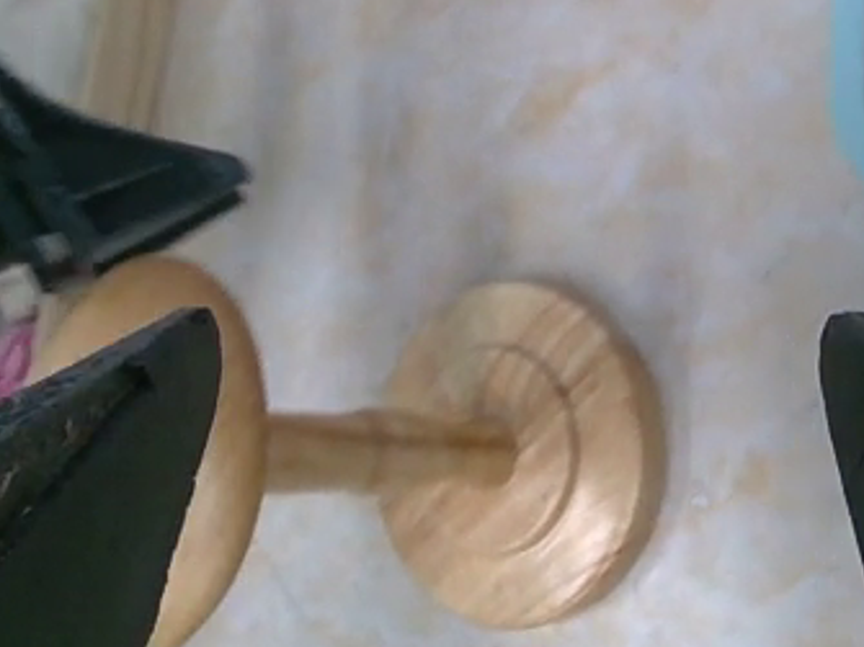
Along the direction of approach, how far does the wooden stand seen at (509, 462) lie ahead of the tips? Answer: 11.1 cm
How far should the hand move laterally to line up with the wooden stand seen at (509, 462)? Answer: 1.2 cm left
